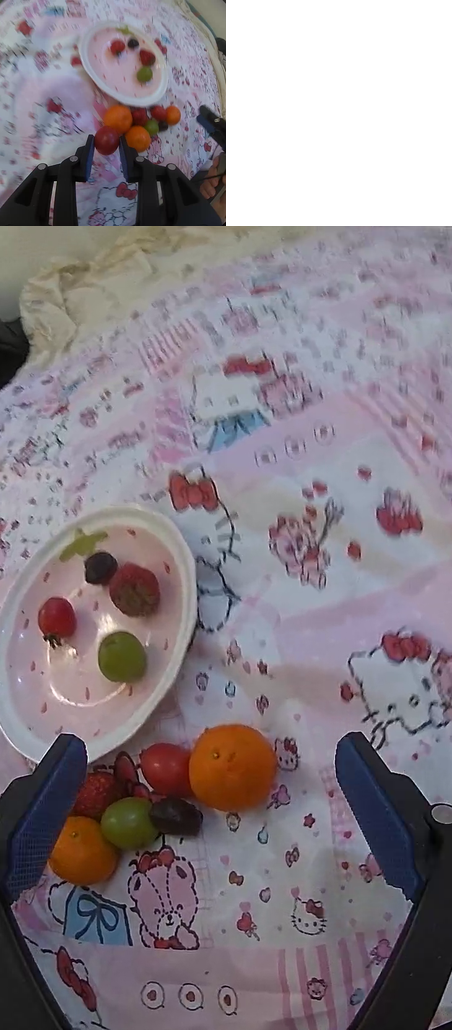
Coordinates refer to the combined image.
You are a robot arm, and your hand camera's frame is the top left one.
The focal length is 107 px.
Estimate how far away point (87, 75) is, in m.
0.16
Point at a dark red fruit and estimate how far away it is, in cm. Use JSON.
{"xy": [106, 140], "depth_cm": 10.8}
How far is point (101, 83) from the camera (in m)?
0.15
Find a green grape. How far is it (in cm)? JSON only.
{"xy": [152, 128], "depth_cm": 17.4}
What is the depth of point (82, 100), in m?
0.15
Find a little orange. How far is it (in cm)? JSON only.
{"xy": [173, 115], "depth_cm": 19.1}
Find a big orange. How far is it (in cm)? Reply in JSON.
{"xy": [118, 118], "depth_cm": 14.9}
